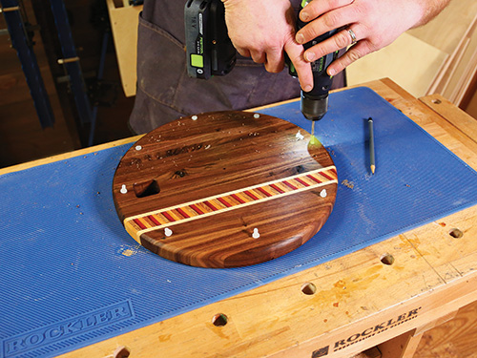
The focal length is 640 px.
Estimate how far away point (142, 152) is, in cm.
117.2
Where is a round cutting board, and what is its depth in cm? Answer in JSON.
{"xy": [225, 188], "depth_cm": 108.9}
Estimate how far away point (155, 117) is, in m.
1.521
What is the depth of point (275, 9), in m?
1.058
